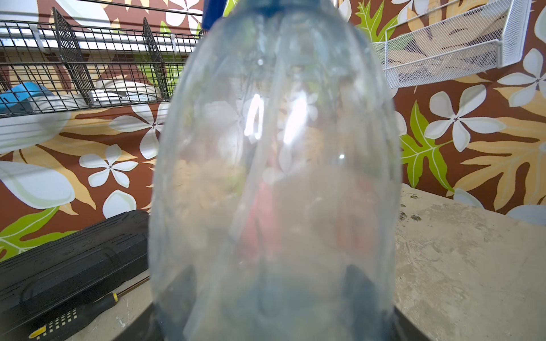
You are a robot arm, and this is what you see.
The camera sees the surface at (104,321) at a depth of 27 centimetres.
The surface at (442,279) and the surface at (48,310) sit about 56 centimetres from each other.
The distance of the surface at (488,40) from the surface at (424,12) is about 16 centimetres.
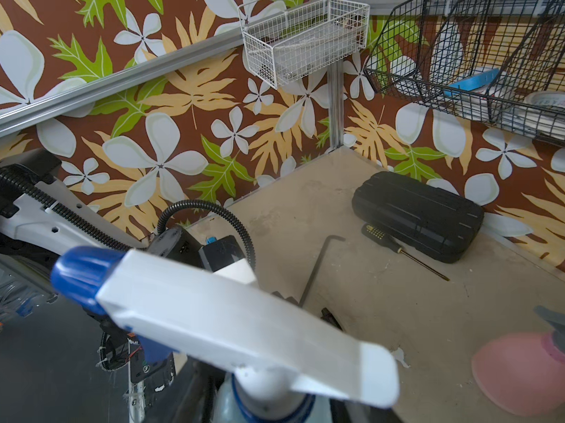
The camera sees the pink bottle at (525,373) at a depth of 31 centimetres.
The pink bottle at (525,373) and the surface at (378,336) sit about 19 centimetres from each other.
The distance of the surface at (91,198) from the surface at (167,93) is about 33 centimetres.
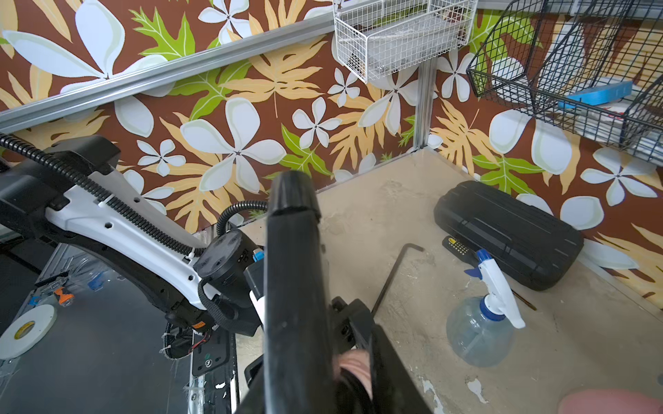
The camera sees the black case at (509,232) at a depth of 46 centimetres.
The surface at (255,282) and the black case at (509,232) sit about 51 centimetres from each other.
The distance of the surface at (261,112) from the surface at (345,242) is about 38 centimetres.
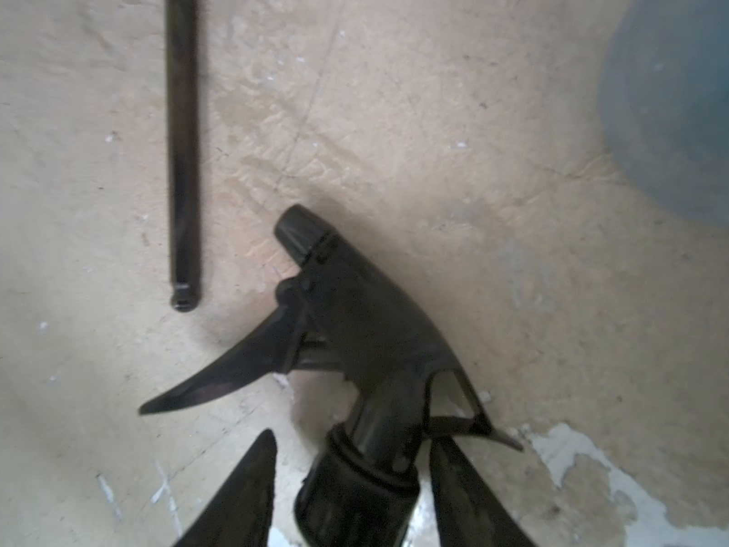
The camera sees the black nozzle at (355,322) at a depth of 9 centimetres.
The surface at (113,445) and the black nozzle at (355,322) sit about 11 centimetres from each other.
The distance of the hex key at (184,152) from the surface at (159,188) is about 2 centimetres.
